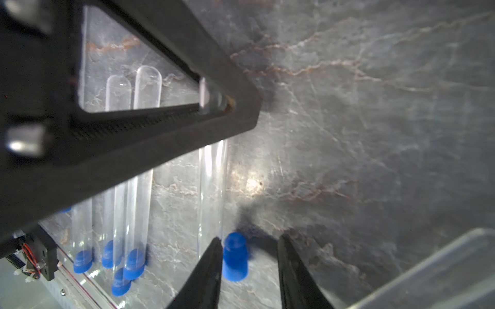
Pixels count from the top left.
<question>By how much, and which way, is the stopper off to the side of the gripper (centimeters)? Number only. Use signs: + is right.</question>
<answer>-0.8</answer>
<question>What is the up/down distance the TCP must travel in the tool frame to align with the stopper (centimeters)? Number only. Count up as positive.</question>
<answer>-0.7</answer>
